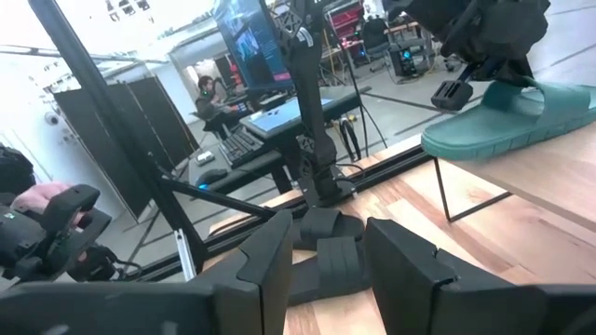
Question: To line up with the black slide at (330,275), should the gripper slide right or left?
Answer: Right

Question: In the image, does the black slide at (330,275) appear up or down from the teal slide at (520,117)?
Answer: Down

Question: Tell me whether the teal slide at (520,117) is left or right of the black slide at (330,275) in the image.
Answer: Right

